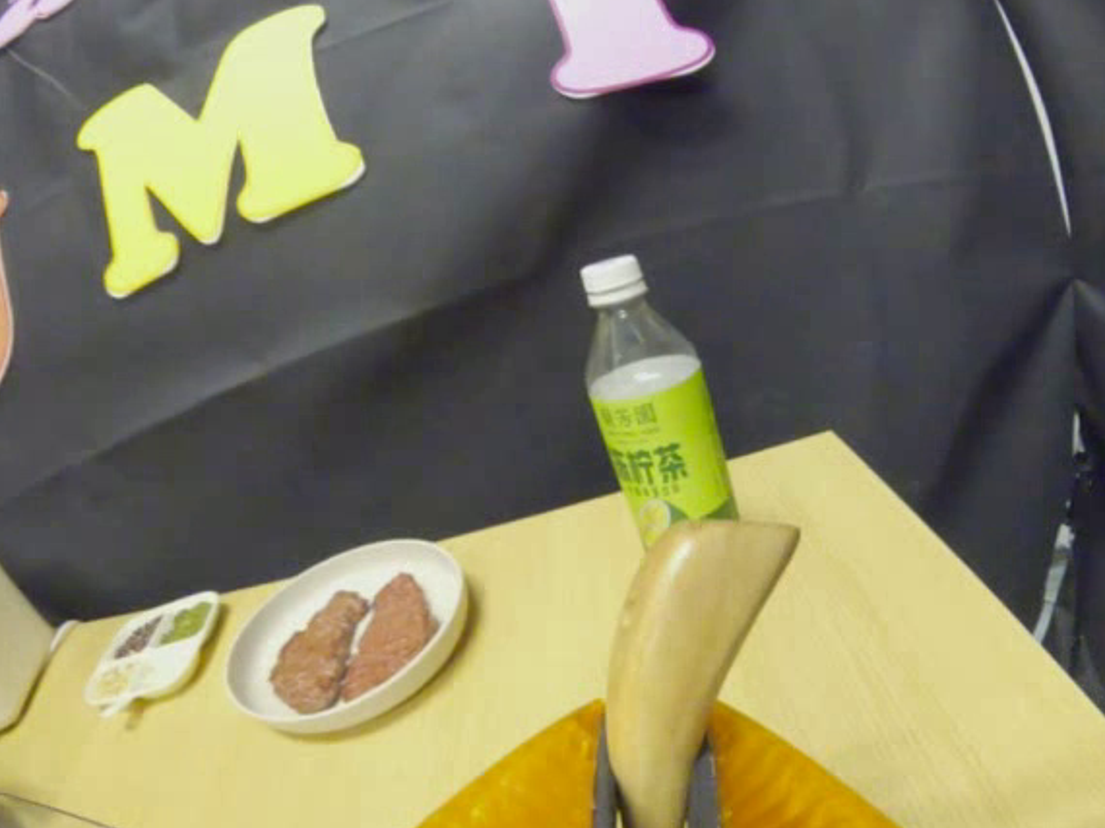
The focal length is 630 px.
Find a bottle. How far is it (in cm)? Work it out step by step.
Pixel: (644, 359)
Edges: (596, 411), (705, 377)
Span in pixels = sqrt((705 - 596)^2 + (411 - 377)^2) = 114 px
Real span ≈ 5.8 cm
Depth = focal length * real span / span in pixels = 630 * 5.8 / 114 = 32.1 cm
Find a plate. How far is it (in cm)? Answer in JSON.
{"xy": [359, 569], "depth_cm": 45.8}
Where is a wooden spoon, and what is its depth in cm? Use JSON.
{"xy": [704, 582], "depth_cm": 9.9}
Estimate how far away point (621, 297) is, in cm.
29.6
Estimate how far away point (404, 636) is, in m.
0.36
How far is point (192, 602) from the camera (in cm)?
48.2
